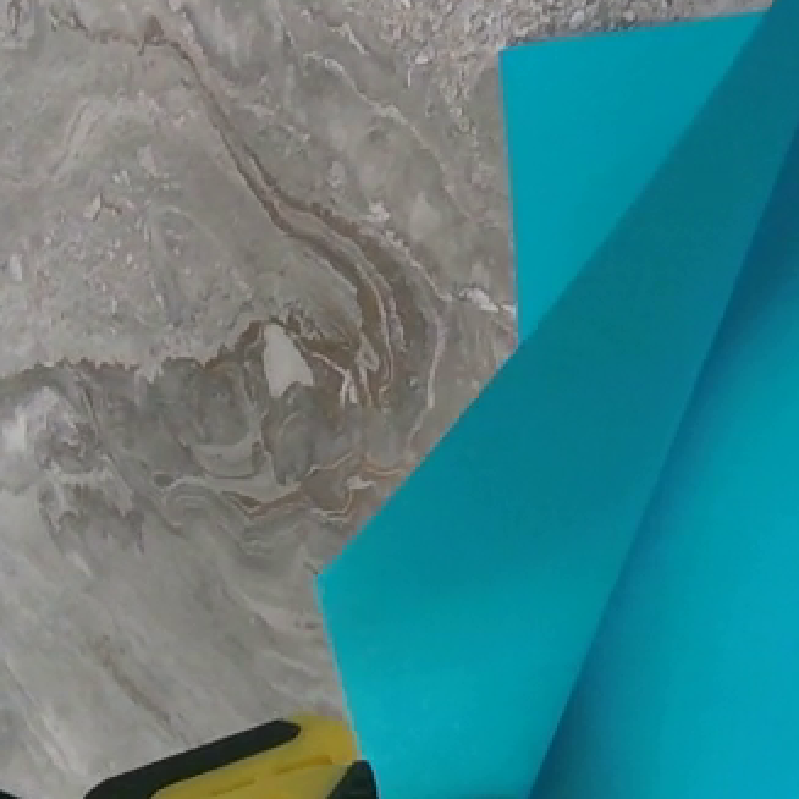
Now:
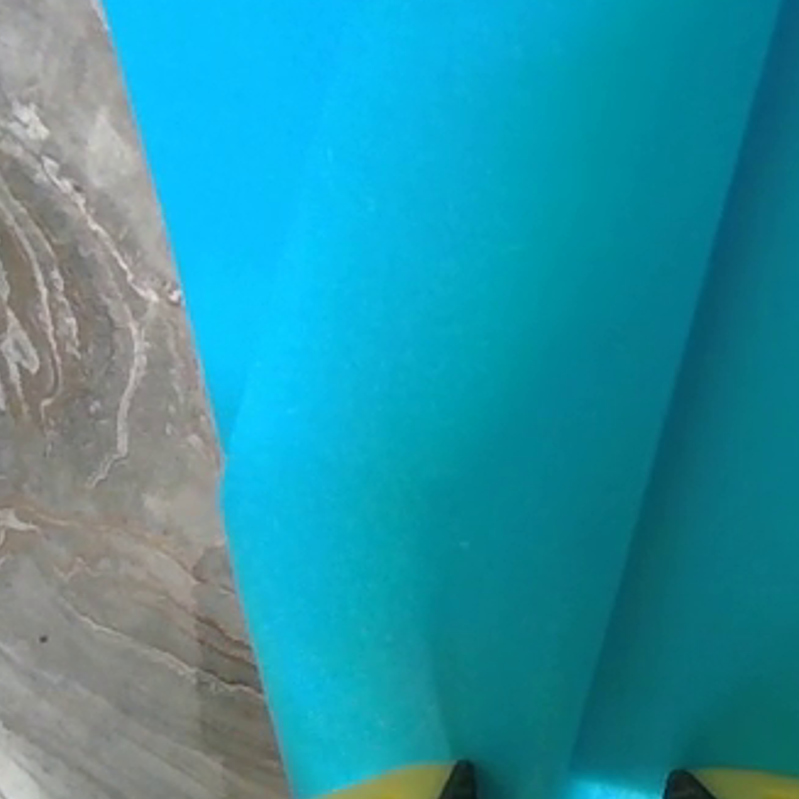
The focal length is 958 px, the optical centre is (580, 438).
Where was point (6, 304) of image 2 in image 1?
[359, 330]
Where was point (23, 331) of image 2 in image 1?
[370, 345]
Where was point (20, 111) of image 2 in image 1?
[373, 207]
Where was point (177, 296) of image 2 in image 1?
[464, 293]
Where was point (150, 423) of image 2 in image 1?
[447, 382]
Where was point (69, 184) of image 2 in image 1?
[400, 242]
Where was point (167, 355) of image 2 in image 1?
[458, 333]
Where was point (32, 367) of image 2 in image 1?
[375, 367]
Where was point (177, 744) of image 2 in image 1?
hidden
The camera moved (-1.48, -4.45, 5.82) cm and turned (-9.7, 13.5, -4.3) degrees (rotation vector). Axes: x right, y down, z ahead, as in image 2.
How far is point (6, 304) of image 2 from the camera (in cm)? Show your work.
In image 1: (359, 330)
Lens distortion: small
Without the rotation = (359, 330) rotated by (9.7, -13.5, 4.3) degrees = (105, 115)
Disparity in y = 115 - 304 = -189 px
Pixels from centre = 115 - 438 = -323 px
Depth = (focal length × move down - pixels from centre × move ahead) / disparity = (958 × (-4.45) - (-323) × 5.82) / (-189) = (-4263.1 - (-1879.86)) / (-189) = -2383.24 / (-189) = 12.6 cm
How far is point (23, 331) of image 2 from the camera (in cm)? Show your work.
In image 1: (370, 345)
Lens distortion: small
Without the rotation = (370, 345) rotated by (9.7, -13.5, 4.3) degrees = (118, 134)
Disparity in y = 134 - 331 = -197 px
Pixels from centre = 134 - 438 = -304 px
Depth = (focal length × move down - pixels from centre × move ahead) / disparity = (958 × (-4.45) - (-304) × 5.82) / (-197) = (-4263.1 - (-1769.28)) / (-197) = -2493.82 / (-197) = 12.7 cm
